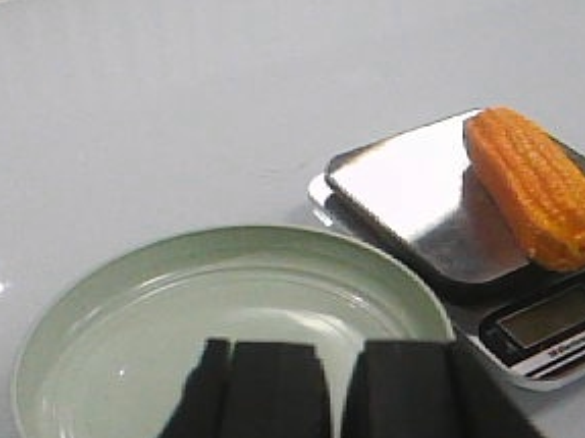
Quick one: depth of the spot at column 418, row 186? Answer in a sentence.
It's about 54.3 cm away.
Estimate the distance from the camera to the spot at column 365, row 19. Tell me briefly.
About 83.2 cm.
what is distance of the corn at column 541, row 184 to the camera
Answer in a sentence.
The camera is 47.3 cm from the corn at column 541, row 184.
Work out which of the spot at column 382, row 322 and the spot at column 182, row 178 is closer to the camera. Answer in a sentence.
I'd say the spot at column 382, row 322.
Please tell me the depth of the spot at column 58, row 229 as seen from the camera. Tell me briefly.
Estimated at 59.5 cm.
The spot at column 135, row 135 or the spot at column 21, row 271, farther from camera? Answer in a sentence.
The spot at column 135, row 135, it's more distant.
